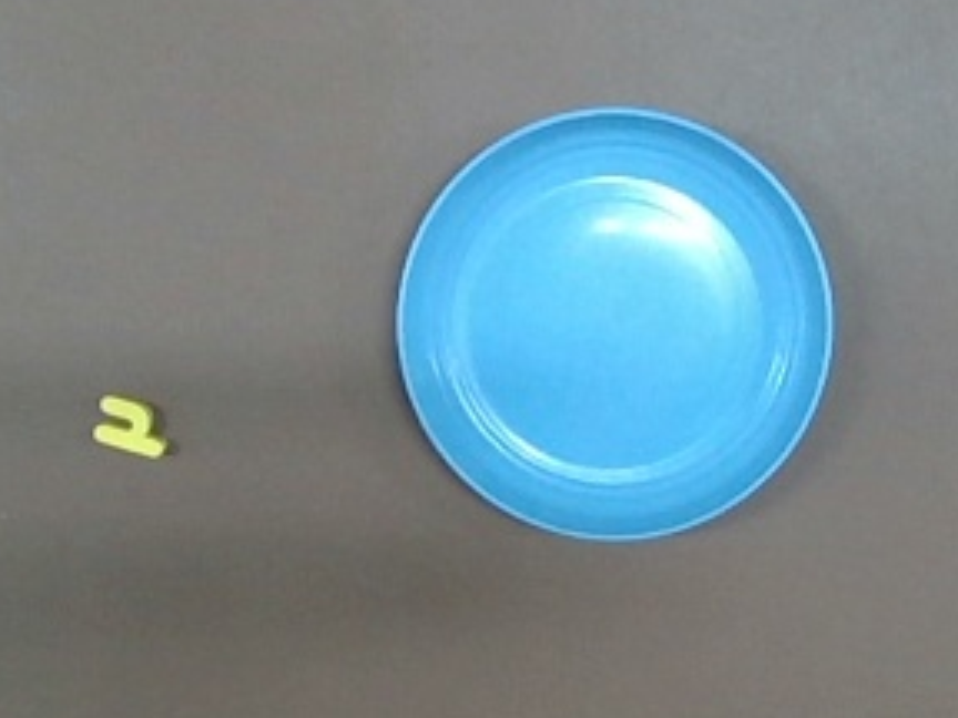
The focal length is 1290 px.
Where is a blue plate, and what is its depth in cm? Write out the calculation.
Location: (613, 324)
Opposite edges: (394, 324), (836, 324)
Apparent size = 836 − 394 = 442 px
Real size ≈ 20.1 cm
Distance from the camera = focal length × real size ÷ apparent size = 1290 × 20.1 ÷ 442 = 58.7 cm
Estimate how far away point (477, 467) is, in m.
0.602
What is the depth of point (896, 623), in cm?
63.1
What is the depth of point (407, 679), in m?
0.637
